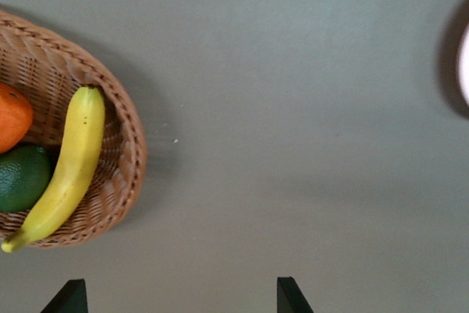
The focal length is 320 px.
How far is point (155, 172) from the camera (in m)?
0.431
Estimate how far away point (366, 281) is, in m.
0.521
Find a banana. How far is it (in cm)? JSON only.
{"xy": [76, 167], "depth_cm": 36.1}
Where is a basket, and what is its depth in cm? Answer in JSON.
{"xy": [12, 51], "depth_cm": 35.1}
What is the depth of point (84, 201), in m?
0.412
